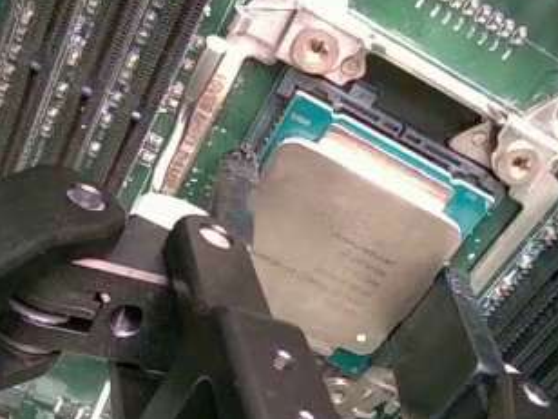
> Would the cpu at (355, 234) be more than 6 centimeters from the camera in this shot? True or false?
true
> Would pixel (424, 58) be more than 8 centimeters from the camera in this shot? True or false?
true
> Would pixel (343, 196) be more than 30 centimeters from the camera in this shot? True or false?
false
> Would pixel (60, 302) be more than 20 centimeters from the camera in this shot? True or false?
false
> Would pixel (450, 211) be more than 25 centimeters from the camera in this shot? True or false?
false
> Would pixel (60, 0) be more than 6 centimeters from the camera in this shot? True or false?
true
